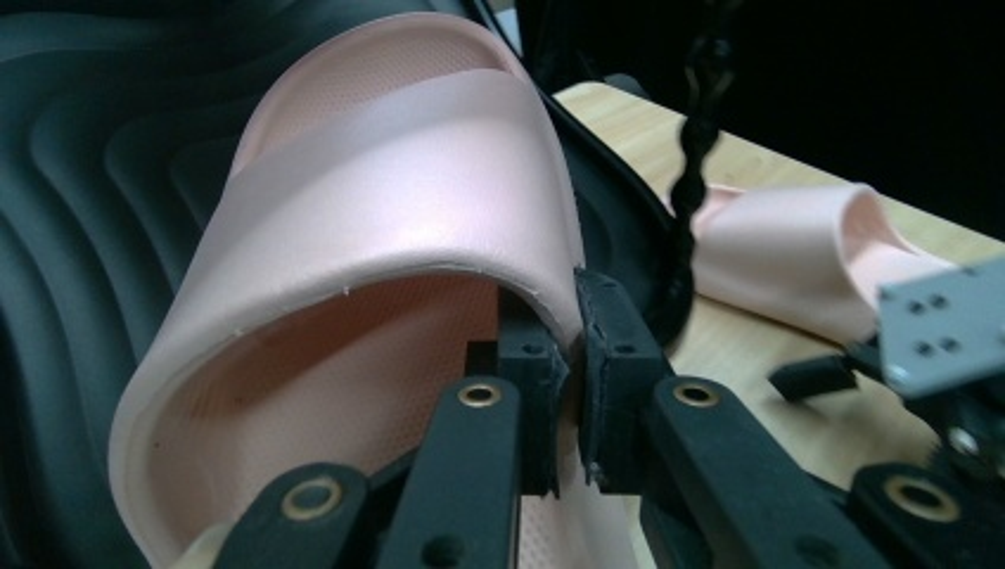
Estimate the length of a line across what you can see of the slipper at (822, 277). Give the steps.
Real size ≈ 9.2 cm
Opposite edges: (822, 188), (822, 335)
Apparent size = 335 - 188 = 147 px
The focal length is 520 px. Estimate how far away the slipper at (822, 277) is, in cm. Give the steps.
Depth = focal length × real size / apparent size = 520 × 9.2 / 147 = 32.5 cm
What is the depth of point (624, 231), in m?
0.26
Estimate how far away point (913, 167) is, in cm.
64.9
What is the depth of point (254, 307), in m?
0.09
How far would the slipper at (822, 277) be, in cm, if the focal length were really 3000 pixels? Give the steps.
Depth = focal length × real size / apparent size = 3000 × 9.2 / 147 = 187.8 cm
